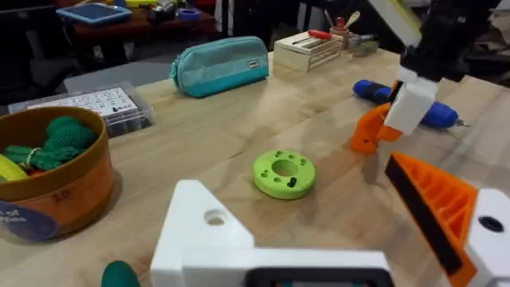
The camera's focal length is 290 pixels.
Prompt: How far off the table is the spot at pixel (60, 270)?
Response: 0.0 cm

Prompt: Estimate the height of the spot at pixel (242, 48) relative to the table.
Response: 8.3 cm

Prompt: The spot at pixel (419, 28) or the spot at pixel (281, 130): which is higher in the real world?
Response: the spot at pixel (419, 28)

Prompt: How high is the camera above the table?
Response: 28.4 cm

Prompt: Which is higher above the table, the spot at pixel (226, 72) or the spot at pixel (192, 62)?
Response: the spot at pixel (192, 62)

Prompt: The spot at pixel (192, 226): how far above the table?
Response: 21.7 cm

